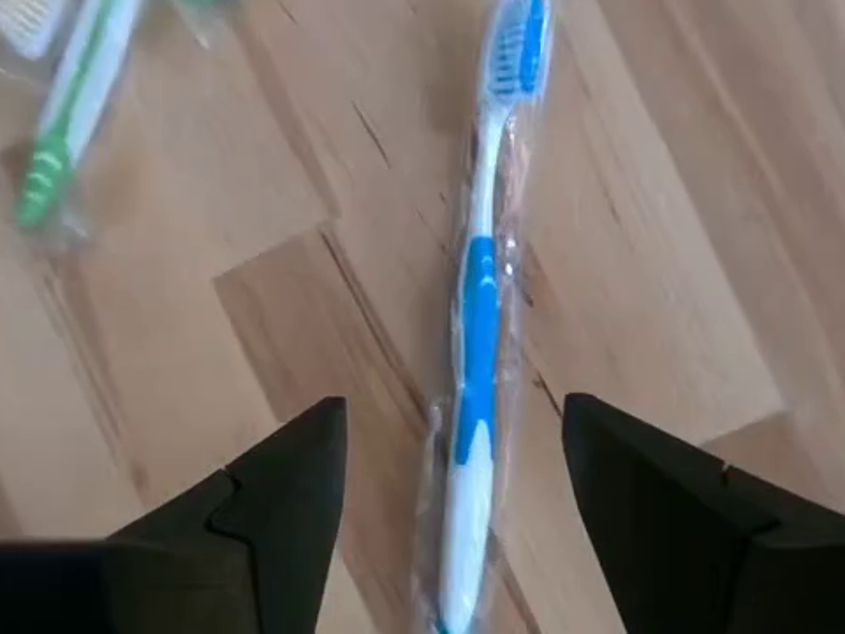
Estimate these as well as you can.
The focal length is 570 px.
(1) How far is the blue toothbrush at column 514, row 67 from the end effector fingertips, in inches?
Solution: 3.5 inches.
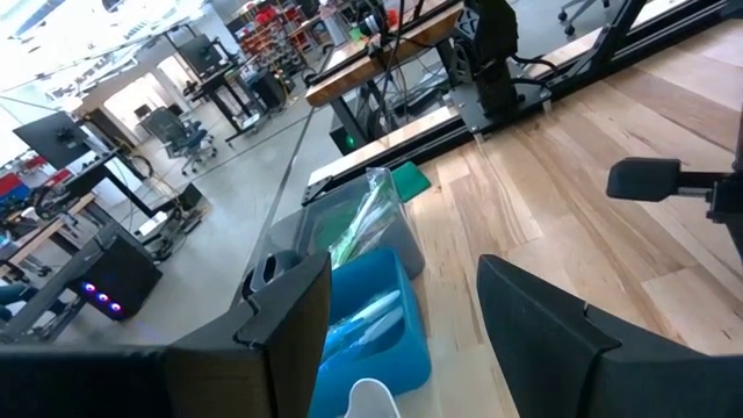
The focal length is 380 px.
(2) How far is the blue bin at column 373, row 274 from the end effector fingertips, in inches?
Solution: 11.7 inches.
